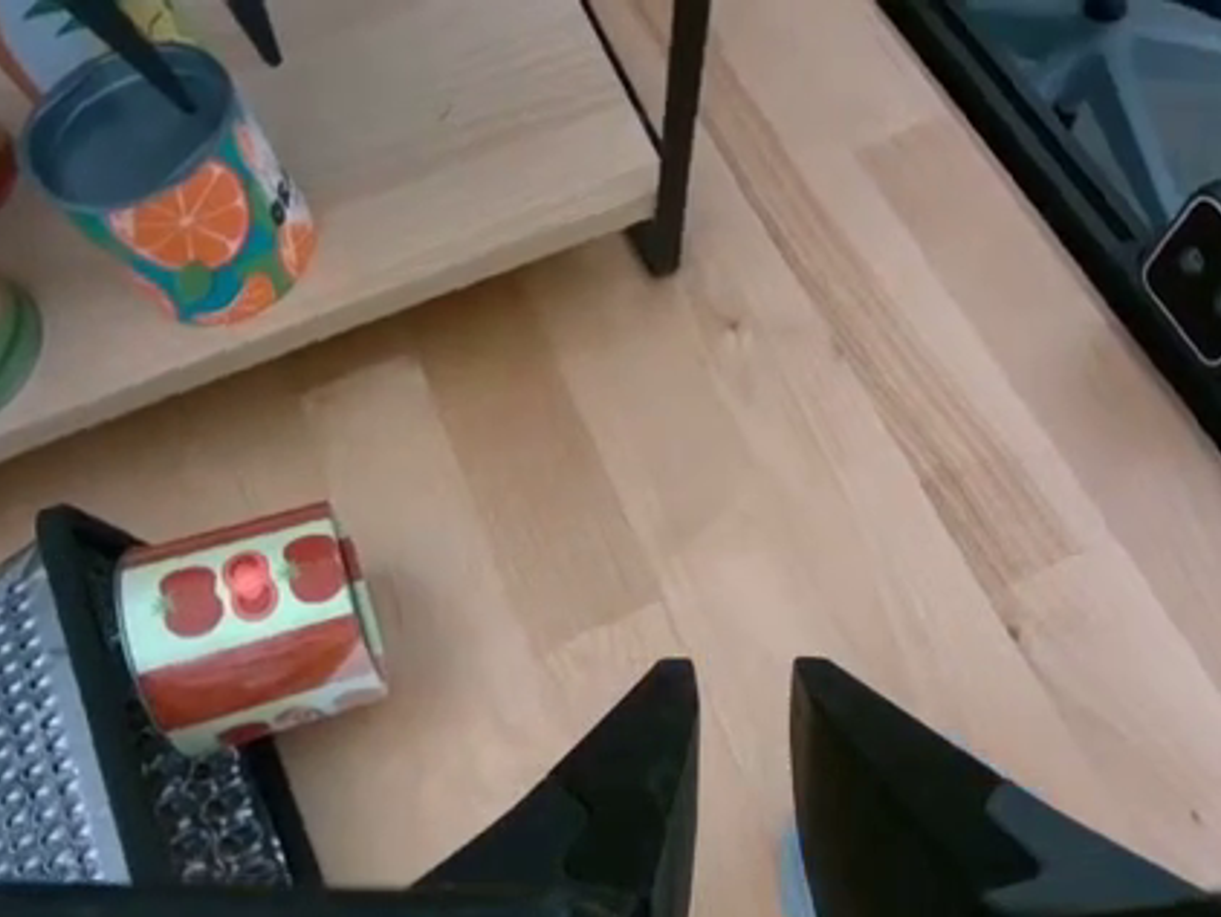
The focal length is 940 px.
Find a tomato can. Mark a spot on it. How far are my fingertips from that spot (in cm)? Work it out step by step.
Where the fingertips would meet: pixel (738, 694), depth ≈ 11.0 cm
Tomato can: pixel (253, 652), depth ≈ 24.9 cm
Ahead = object depth - fingertip depth = 24.9 - 11.0 = 13.9 cm
Right of the fingertips ≈ -11.6 cm
Down from the fingertips ≈ 1.4 cm
Straight-line distance = √(ahead² + right² + down²) = √(13.9² + (-11.6)² + 1.4²) = 18.2 cm
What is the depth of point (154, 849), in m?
0.218
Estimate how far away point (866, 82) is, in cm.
38.5
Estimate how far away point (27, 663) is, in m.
0.240
